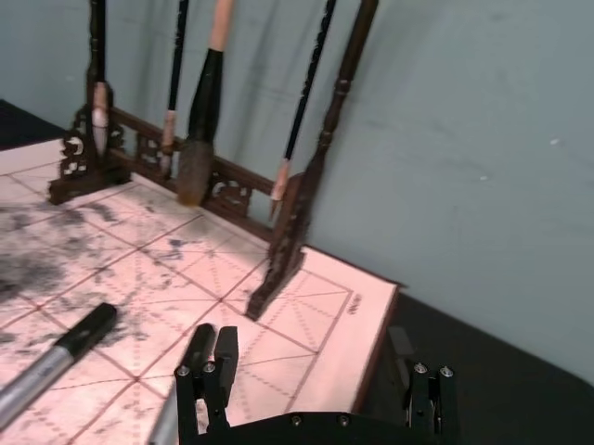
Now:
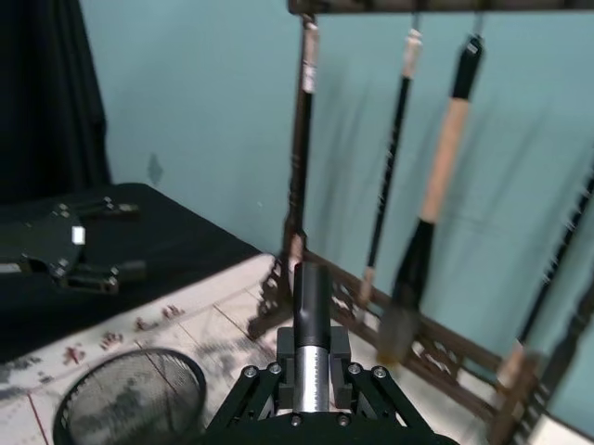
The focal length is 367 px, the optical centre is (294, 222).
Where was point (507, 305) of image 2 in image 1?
[298, 167]
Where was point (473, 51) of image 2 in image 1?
out of view
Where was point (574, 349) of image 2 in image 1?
[322, 160]
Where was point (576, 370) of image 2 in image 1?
[342, 214]
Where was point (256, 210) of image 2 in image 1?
[67, 88]
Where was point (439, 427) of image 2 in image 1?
[236, 262]
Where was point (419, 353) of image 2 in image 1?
[216, 194]
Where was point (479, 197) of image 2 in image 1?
[278, 66]
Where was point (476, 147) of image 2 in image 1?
[276, 17]
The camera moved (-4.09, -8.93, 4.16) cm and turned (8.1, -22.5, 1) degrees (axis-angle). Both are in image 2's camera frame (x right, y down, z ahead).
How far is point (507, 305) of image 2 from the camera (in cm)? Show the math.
Same point in image 1: (298, 167)
Lens distortion: small
Corrected for the turn = (298, 167) rotated by (-8.1, 22.5, -1) degrees = (449, 216)
Shift in y = 216 - 305 = -89 px
Pixels from centre = 216 - 222 = -6 px
Depth = (focal length × move down - pixels from centre × move ahead) / shift = (367 × (-8.93) - (-6) × 4.16) / (-89) = (-3277.31 - (-24.96)) / (-89) = -3252.35 / (-89) = 36.5 cm
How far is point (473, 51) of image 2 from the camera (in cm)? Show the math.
Same point in image 1: out of view, so can't triangulate
Estimated depth ≈ 20.7 cm
